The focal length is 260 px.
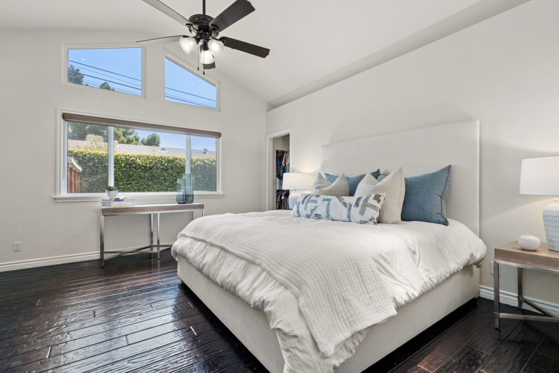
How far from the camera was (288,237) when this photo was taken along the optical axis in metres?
1.49

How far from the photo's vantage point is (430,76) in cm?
268

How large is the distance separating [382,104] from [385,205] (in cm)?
154

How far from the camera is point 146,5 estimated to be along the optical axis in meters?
3.27

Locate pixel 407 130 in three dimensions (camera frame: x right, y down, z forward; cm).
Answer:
(140, -61, 285)

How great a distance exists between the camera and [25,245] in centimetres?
320

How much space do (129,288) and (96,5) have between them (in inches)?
128

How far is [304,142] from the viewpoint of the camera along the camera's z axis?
4.28 metres

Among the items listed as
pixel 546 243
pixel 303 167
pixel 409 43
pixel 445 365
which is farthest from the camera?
pixel 303 167

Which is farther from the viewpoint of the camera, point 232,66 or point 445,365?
point 232,66

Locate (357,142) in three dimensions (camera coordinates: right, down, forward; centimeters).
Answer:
(99, -56, 330)

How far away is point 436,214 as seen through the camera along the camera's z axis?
2176 mm

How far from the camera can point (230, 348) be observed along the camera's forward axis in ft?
5.13

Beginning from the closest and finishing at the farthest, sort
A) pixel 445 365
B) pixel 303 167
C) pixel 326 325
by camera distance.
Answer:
pixel 326 325
pixel 445 365
pixel 303 167

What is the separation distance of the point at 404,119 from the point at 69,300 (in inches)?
146

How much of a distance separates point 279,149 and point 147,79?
2.76 meters

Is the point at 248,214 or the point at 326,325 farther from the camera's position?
the point at 248,214

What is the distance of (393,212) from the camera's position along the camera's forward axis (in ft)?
7.08

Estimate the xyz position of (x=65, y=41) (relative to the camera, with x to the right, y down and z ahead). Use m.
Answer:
(-2.83, -1.92, 3.45)

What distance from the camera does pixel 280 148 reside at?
5719 millimetres

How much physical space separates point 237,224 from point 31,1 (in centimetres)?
330

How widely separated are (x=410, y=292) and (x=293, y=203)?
2.29 meters
